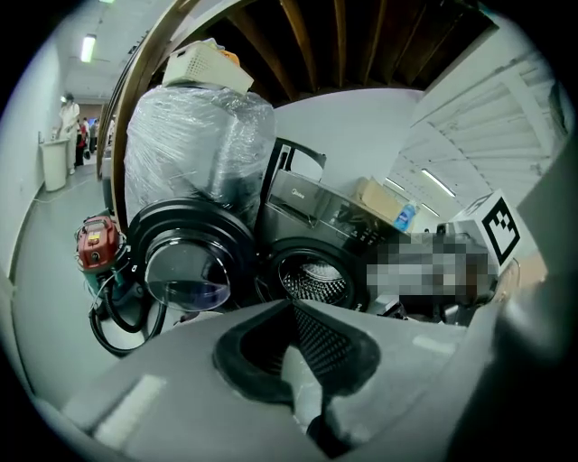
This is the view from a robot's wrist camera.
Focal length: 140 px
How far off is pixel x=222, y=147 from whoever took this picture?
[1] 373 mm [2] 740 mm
1
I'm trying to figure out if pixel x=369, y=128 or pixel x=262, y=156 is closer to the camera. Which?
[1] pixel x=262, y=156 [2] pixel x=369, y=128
1
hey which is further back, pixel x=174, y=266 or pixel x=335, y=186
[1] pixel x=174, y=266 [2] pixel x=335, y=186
2
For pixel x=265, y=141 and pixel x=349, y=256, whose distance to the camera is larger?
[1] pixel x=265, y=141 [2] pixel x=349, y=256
1
